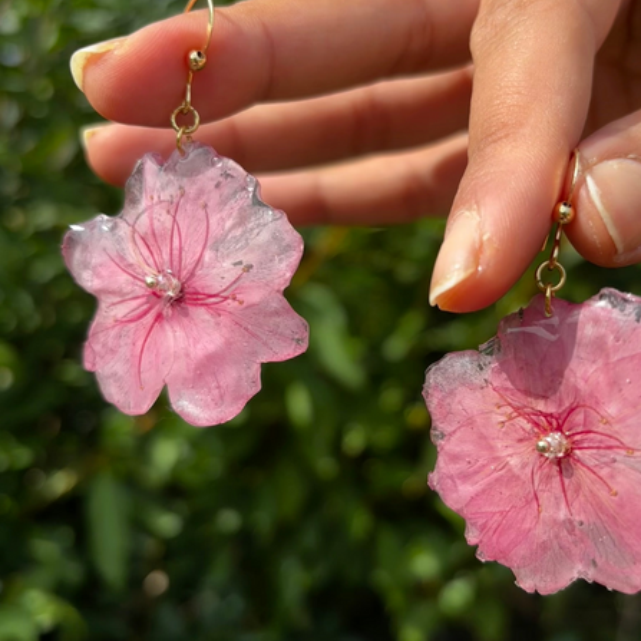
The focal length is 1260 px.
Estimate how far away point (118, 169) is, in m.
0.222
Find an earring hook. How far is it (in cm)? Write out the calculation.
Location: (561, 221)
Endpoints: (544, 311), (577, 148)
Size in the image = √((577 - 544)² + (311 - 148)²) = 166 px
True size ≈ 2.1 cm
Depth = focal length × true size / size in the image = 1260 × 2.1 / 166 = 15.9 cm
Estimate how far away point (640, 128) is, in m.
0.164
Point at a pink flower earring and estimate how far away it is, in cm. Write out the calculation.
Location: (575, 439)
Endpoints: (575, 155), (597, 581)
Size in the image = √((597 - 575)² + (581 - 155)²) = 427 px
True size ≈ 5.3 cm
Depth = focal length × true size / size in the image = 1260 × 5.3 / 427 = 15.6 cm
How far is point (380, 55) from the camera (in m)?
0.222
